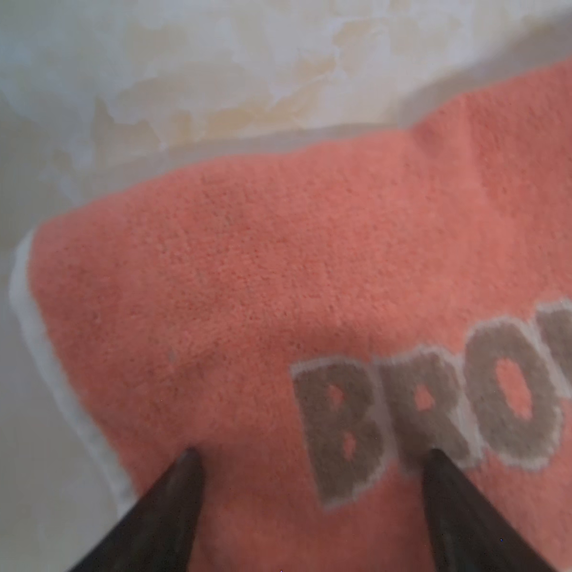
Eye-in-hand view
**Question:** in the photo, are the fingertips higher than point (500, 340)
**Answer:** no

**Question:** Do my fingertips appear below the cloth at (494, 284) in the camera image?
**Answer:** yes

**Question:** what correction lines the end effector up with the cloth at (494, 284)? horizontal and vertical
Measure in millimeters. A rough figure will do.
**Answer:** right by 55mm; up by 46mm

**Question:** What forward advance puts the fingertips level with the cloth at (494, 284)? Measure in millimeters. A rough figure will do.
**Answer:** ~22mm

